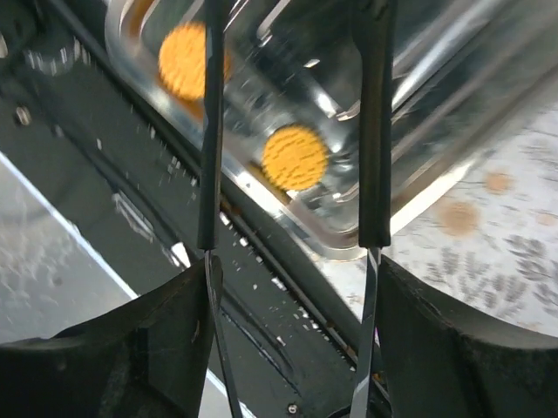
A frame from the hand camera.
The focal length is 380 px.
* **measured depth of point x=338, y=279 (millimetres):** 317
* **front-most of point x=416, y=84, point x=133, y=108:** point x=416, y=84
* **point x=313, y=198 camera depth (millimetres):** 296
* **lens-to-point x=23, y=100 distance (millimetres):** 308
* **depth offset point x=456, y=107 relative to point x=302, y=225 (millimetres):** -43
